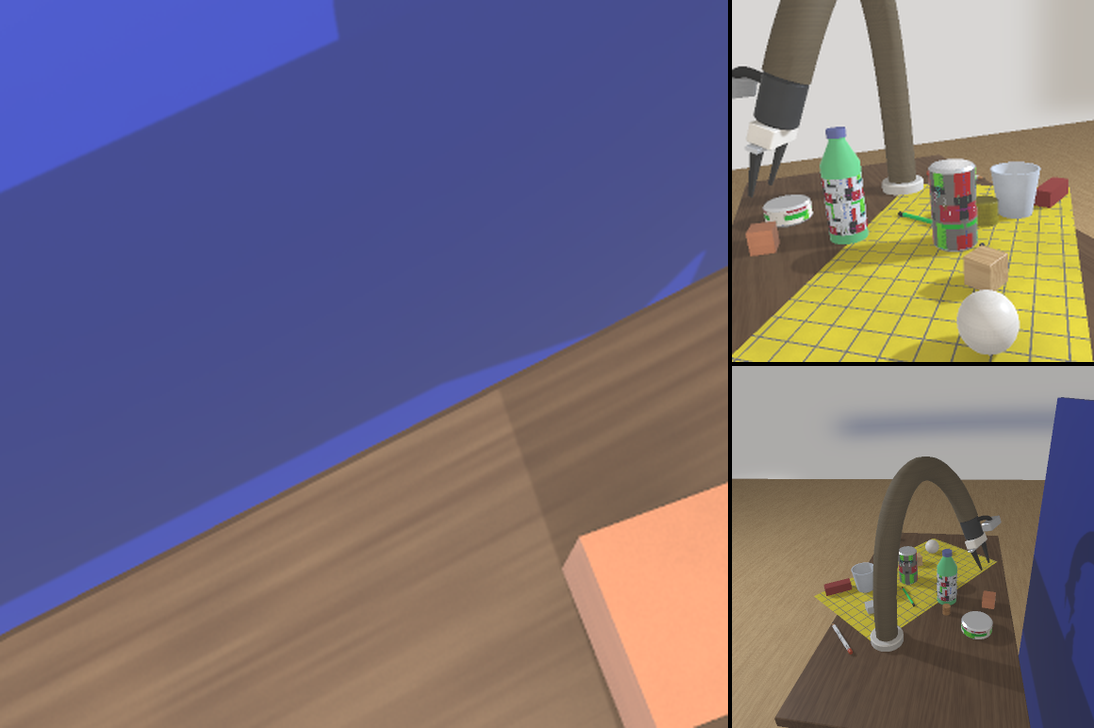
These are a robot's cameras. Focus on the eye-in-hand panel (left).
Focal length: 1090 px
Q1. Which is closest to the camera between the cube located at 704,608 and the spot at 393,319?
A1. cube located at 704,608

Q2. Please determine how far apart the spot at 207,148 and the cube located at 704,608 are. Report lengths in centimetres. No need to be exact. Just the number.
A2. 29

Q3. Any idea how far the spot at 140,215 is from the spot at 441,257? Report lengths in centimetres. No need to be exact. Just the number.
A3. 22

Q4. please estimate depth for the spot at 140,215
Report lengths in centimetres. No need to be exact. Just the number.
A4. 44

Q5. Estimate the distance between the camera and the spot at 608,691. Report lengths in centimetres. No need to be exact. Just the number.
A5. 22

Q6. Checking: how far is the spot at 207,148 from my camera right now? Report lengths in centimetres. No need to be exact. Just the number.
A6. 42

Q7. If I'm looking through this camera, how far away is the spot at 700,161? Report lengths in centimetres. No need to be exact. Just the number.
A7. 67

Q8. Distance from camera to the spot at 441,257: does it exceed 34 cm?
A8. yep

